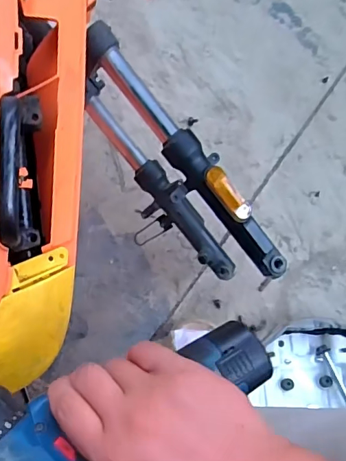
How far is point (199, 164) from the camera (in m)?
0.561
